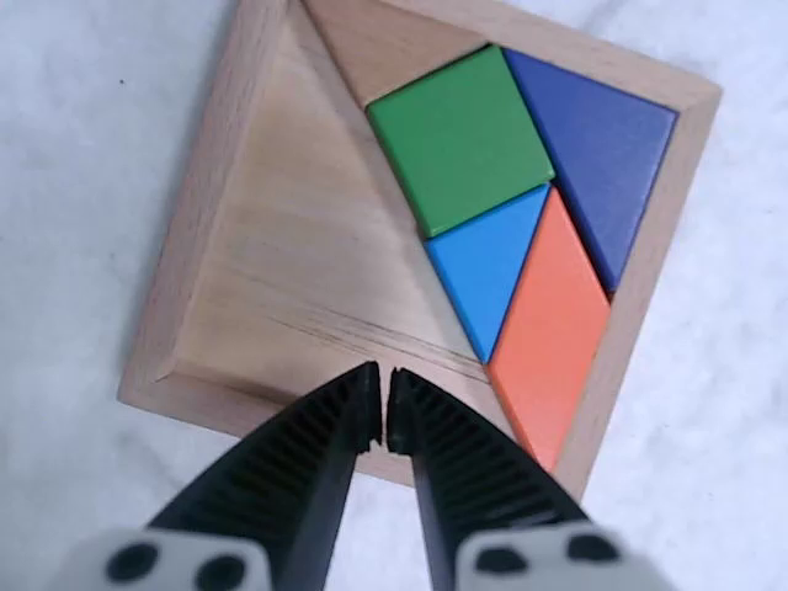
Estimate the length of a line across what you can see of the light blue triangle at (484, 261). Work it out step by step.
True span ≈ 2.4 cm
Opposite edges: (428, 242), (518, 274)
Span in pixels = √((518 − 428)² + (274 − 242)²) = 96 px
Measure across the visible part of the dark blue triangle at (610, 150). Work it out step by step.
True span ≈ 3.1 cm
Opposite edges: (557, 172), (672, 125)
Span in pixels = √((672 − 557)² + (172 − 125)²) = 124 px
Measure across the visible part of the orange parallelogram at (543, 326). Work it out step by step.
True span ≈ 2.4 cm
Opposite edges: (508, 314), (597, 346)
Span in pixels = √((597 − 508)² + (346 − 314)²) = 95 px
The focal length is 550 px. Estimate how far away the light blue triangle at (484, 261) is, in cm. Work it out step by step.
Distance from the camera = focal length × true span / span in pixels = 550 × 2.4 / 96 = 13.8 cm
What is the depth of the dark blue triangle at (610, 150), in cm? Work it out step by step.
Distance from the camera = focal length × true span / span in pixels = 550 × 3.1 / 124 = 13.8 cm
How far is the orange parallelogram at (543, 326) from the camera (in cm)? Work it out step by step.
Distance from the camera = focal length × true span / span in pixels = 550 × 2.4 / 95 = 13.9 cm
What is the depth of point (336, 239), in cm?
14.0
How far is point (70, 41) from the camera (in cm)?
13.5
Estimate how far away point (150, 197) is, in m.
0.138
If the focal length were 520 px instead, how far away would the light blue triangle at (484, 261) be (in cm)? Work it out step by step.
Distance from the camera = focal length × true span / span in pixels = 520 × 2.4 / 96 = 13.0 cm
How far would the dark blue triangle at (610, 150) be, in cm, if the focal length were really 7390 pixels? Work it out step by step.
Distance from the camera = focal length × true span / span in pixels = 7390 × 3.1 / 124 = 184.8 cm
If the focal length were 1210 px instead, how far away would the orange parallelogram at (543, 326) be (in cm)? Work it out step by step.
Distance from the camera = focal length × true span / span in pixels = 1210 × 2.4 / 95 = 30.6 cm
